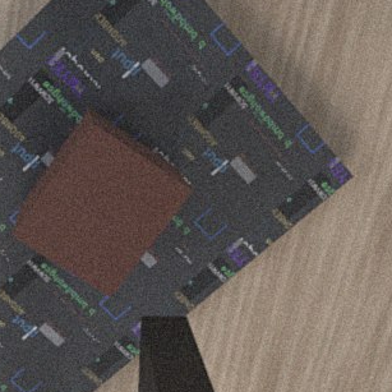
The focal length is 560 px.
the block located at column 100, row 203 depth from viewpoint	21.5 cm
point-to-point distance the spot at column 202, row 298–the block located at column 100, row 203	8.4 cm
camera proximity the spot at column 227, row 24 vs the spot at column 211, row 314	the spot at column 227, row 24
distance from camera to the book located at column 6, row 138	23.0 cm
the spot at column 291, row 72 range from camera	25.8 cm
lens-to-spot at column 202, row 298 distance	27.4 cm
depth of the spot at column 390, row 54	26.5 cm
